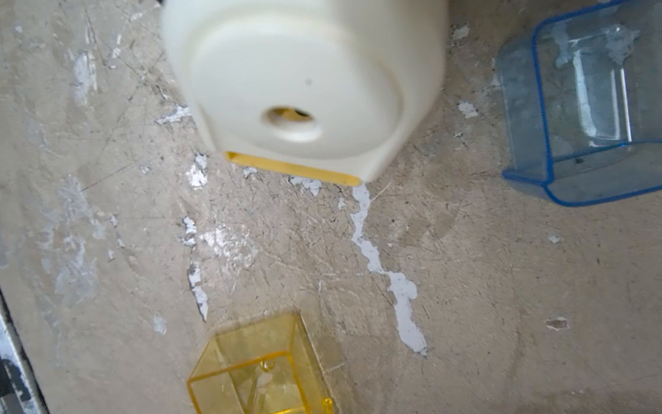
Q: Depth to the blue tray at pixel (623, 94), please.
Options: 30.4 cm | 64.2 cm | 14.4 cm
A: 14.4 cm
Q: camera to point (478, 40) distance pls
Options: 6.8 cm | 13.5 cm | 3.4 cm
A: 13.5 cm
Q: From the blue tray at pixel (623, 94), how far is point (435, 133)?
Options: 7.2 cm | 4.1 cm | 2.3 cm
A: 7.2 cm
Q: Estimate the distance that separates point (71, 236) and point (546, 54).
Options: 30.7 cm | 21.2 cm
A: 21.2 cm
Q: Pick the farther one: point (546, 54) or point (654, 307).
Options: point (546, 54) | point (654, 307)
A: point (654, 307)
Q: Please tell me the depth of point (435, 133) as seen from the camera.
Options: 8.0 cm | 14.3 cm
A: 14.3 cm
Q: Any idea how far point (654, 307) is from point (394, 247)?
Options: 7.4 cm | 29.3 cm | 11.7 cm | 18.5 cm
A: 11.7 cm
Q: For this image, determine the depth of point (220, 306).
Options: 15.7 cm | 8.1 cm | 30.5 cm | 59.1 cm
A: 15.7 cm
